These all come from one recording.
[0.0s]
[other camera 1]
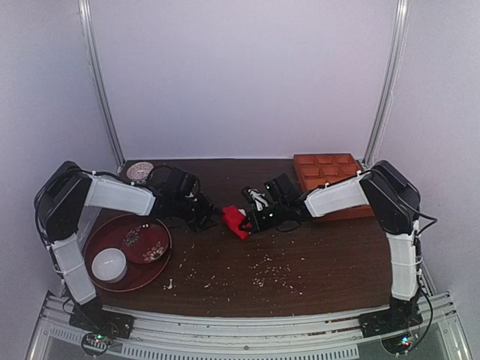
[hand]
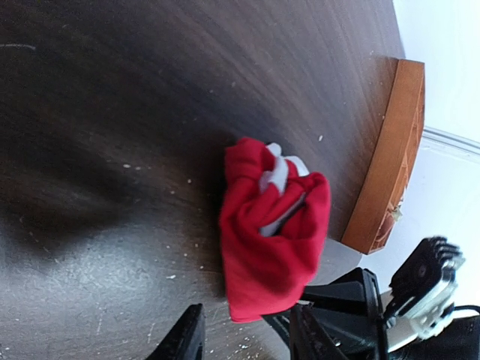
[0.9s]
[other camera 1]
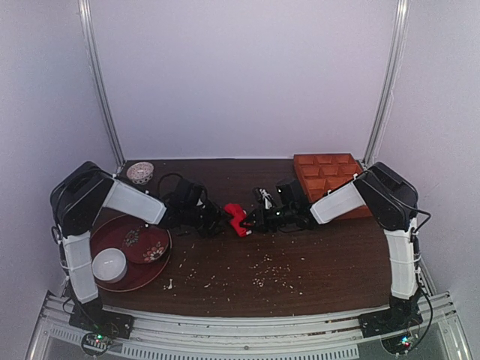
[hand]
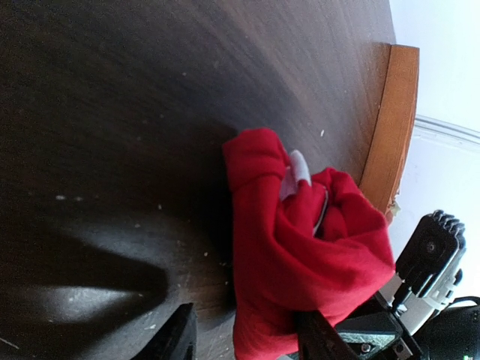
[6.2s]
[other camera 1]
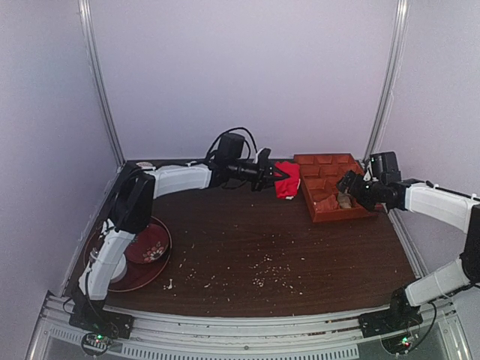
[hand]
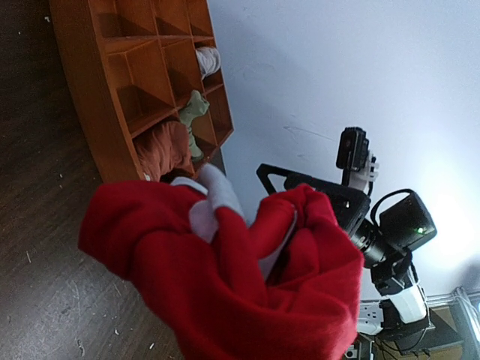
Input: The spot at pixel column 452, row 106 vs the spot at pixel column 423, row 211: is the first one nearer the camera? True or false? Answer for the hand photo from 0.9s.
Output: true
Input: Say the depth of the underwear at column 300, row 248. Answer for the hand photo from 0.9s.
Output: Depth: 0.076 m.
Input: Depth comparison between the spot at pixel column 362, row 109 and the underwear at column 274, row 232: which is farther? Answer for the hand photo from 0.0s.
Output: The spot at pixel column 362, row 109 is deeper.
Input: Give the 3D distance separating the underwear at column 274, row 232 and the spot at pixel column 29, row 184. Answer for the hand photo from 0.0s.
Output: I get 0.105 m.
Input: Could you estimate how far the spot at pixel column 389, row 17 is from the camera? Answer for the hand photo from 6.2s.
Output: Roughly 0.385 m from the viewpoint.
